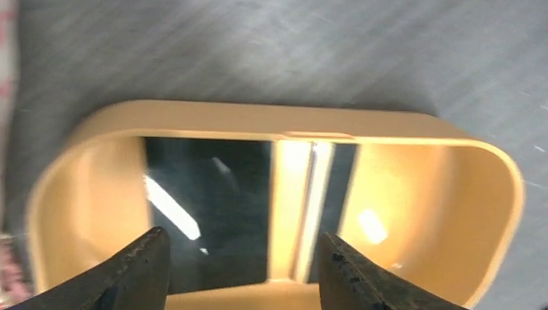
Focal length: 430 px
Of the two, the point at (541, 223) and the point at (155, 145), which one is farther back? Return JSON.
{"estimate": "point at (541, 223)"}
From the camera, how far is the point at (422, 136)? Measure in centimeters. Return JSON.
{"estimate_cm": 15.7}
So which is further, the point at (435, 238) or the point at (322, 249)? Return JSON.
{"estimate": "point at (435, 238)"}
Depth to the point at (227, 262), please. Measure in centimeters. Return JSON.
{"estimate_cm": 20.1}
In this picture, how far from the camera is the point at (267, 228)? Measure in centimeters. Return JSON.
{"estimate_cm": 19.8}
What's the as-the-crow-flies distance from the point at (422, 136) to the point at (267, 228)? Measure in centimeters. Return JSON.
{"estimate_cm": 8.1}
